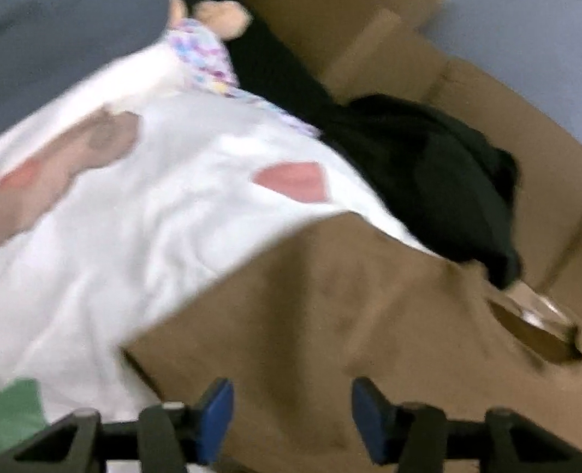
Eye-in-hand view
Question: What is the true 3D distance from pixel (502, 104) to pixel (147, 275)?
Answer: The distance is about 0.487 m.

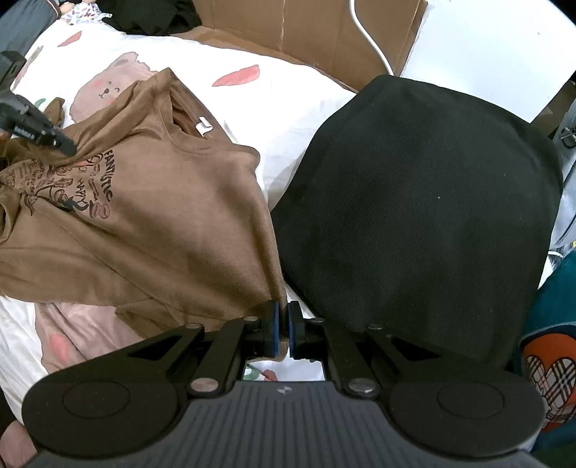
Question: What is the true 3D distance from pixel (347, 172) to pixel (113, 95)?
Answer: The distance is about 0.442 m.

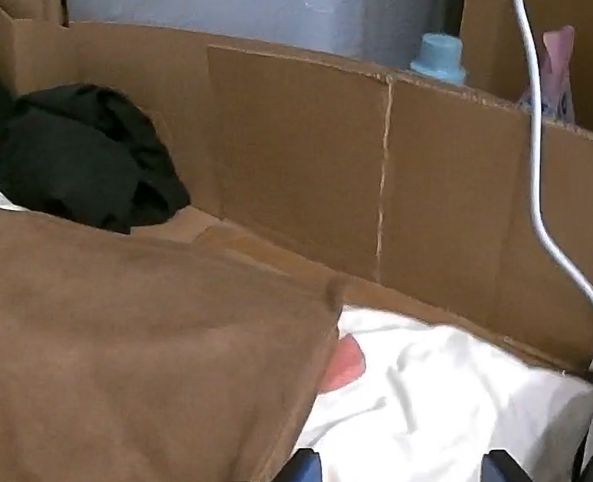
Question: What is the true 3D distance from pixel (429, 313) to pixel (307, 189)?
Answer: The distance is about 0.173 m.

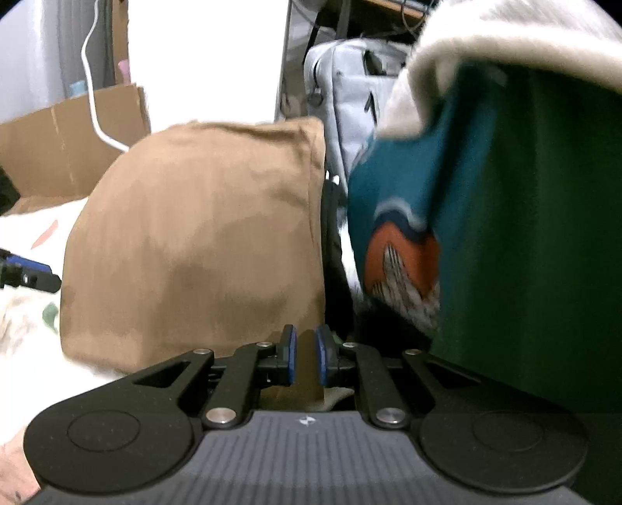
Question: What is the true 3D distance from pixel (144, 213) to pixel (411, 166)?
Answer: The distance is about 0.221 m.

